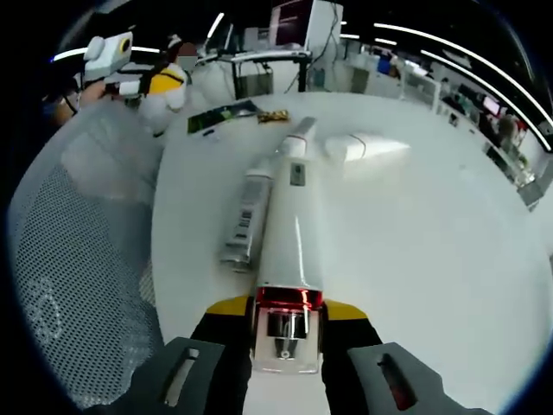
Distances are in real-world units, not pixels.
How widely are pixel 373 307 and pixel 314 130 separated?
0.740 feet

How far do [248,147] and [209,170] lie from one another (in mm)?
68

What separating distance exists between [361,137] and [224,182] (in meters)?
0.19

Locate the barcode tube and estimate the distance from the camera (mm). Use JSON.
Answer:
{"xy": [244, 220], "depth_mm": 133}

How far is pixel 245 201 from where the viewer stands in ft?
0.47

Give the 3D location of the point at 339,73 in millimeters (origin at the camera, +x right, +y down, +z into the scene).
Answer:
(979, -2687, 2567)

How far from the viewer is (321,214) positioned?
0.17 meters

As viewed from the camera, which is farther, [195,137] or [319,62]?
[319,62]

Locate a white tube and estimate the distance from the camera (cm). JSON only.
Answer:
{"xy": [290, 216], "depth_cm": 12.2}

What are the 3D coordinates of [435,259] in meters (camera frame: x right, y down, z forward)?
(0.157, 0.046, 0.142)

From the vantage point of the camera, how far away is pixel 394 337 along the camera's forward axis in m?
0.10

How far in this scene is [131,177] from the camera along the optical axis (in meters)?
0.19

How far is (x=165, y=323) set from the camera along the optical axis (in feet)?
0.34

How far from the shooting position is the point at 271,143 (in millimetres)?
252

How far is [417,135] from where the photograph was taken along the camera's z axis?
339mm

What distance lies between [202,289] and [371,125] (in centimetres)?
40.2

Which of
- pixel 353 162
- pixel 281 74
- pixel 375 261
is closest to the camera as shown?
pixel 375 261

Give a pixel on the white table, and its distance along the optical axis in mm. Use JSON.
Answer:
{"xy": [432, 225], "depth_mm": 170}

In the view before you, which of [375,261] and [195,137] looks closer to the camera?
[375,261]

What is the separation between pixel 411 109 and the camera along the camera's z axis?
0.54m
